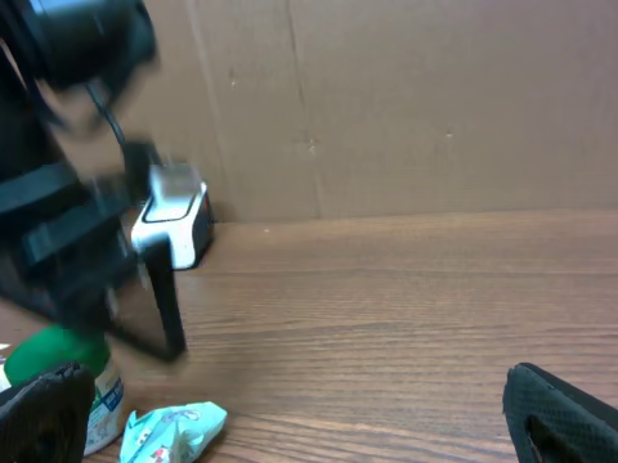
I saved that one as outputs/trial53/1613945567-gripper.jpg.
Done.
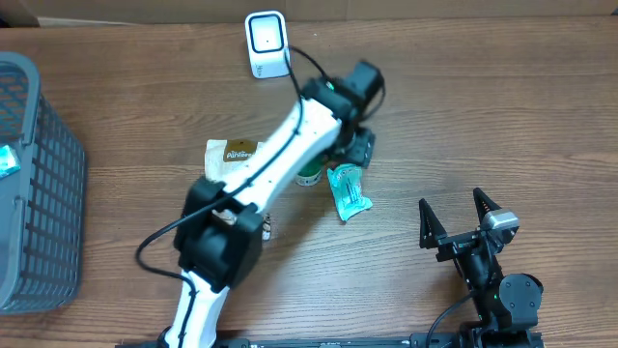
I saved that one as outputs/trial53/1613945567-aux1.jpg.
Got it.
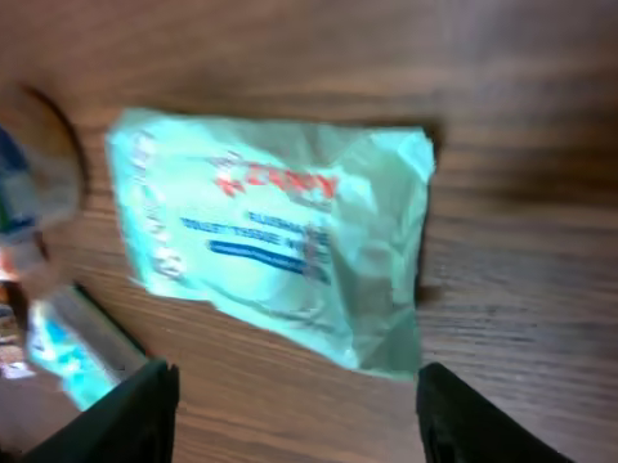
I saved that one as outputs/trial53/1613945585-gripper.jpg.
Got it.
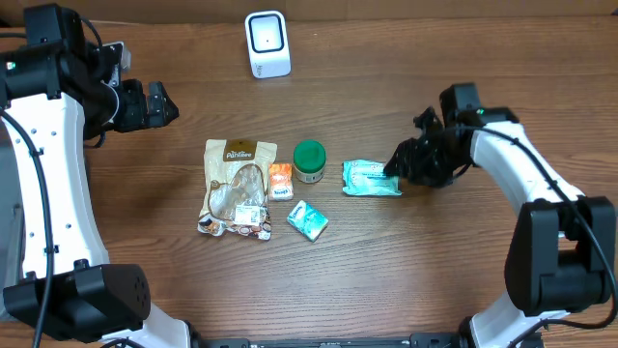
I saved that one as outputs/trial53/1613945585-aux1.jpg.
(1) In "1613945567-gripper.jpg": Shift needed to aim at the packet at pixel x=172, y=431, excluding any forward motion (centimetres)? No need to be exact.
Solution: left by 9 cm, then down by 17 cm
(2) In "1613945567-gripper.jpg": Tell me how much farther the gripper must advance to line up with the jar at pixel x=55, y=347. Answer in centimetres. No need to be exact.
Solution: approx. 17 cm
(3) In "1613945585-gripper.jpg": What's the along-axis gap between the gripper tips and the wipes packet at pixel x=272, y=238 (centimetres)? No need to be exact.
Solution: approx. 5 cm
